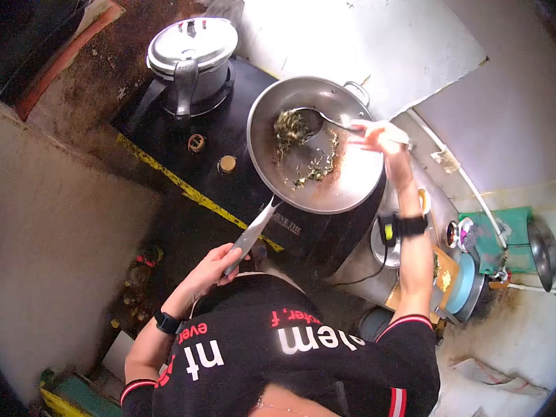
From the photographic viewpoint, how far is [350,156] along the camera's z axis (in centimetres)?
56.6

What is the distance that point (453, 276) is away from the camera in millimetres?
639

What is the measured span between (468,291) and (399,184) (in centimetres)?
106.0

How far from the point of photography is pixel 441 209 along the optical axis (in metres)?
0.68

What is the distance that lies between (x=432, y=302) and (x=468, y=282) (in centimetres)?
47.1

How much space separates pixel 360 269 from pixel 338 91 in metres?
0.52

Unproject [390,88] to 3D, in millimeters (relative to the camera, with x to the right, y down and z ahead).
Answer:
(303, -325, 451)

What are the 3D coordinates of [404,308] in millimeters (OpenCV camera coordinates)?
(204, 163, 274)

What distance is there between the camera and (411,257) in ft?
1.05

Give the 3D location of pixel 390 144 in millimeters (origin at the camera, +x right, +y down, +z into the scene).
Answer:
(187, -106, 308)

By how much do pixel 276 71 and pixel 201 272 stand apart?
65.5 cm

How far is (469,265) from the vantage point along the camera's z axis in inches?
30.76

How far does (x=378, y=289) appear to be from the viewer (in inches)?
23.34

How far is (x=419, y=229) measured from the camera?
1.034ft

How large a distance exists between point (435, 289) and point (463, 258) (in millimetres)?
417

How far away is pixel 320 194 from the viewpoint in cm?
53.8

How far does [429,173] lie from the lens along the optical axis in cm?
65.7

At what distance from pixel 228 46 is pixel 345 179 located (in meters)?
0.45
